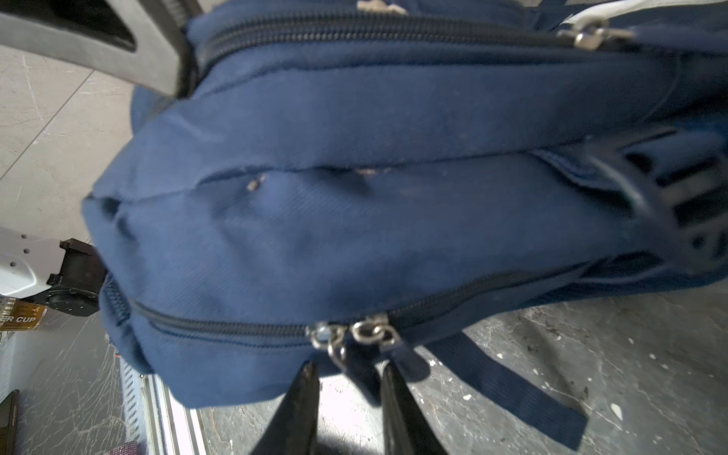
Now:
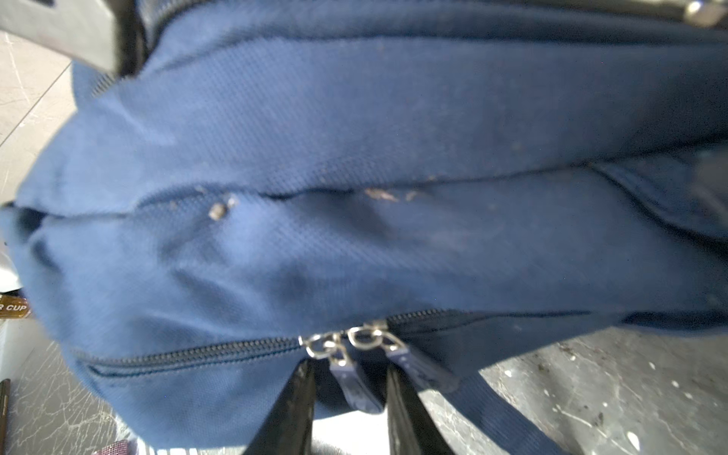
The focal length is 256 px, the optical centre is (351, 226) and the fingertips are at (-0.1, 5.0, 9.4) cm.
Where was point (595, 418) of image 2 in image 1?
[581, 392]
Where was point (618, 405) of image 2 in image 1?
[601, 379]
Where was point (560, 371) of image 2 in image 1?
[548, 350]
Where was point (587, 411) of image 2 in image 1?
[573, 386]
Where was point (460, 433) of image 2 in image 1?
[457, 414]
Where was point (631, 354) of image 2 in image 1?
[612, 331]
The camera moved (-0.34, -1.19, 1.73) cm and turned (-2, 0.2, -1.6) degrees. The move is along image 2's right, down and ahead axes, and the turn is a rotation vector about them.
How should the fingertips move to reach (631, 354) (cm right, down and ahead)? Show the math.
In image 1: (612, 331)
Lens distortion: small
Without the rotation = (612, 331) rotated by (2, -0.2, 1.6) degrees = (604, 327)
Disparity in x = 604 - 631 = -27 px
Pixels from centre = 604 - 351 = 253 px
Depth = (focal length * move right - pixels from centre * move ahead) / disparity = (256 * (-0.34) - 253 * 1.73) / (-27) = (-87.04 - 437.69) / (-27) = -524.73 / (-27) = 19.4 cm
Right of the camera ≈ 21.4 cm
Down from the camera ≈ 9.1 cm
Offset = (right, down, depth) - fingertips = (21.4, 9.1, 19.4) - (-0.1, 5.0, 9.4) = (21.5, 4.1, 10.0) cm
Between the fingers? no
